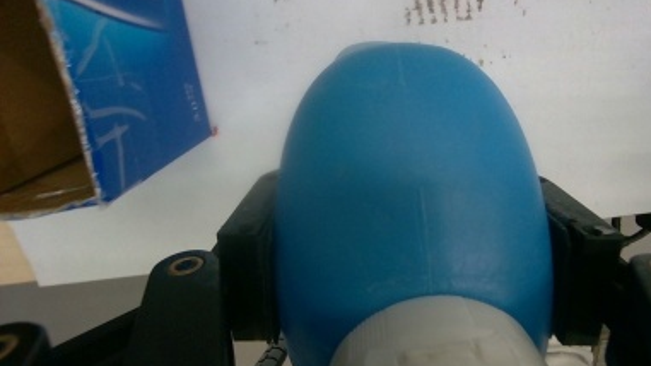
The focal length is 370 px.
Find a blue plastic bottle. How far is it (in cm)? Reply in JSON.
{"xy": [410, 219], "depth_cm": 6.8}
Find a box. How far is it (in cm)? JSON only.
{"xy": [105, 118], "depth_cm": 19.8}
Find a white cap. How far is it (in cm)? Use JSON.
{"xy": [436, 334], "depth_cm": 5.5}
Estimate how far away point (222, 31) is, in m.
0.326
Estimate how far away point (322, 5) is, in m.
0.325
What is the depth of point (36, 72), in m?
0.270
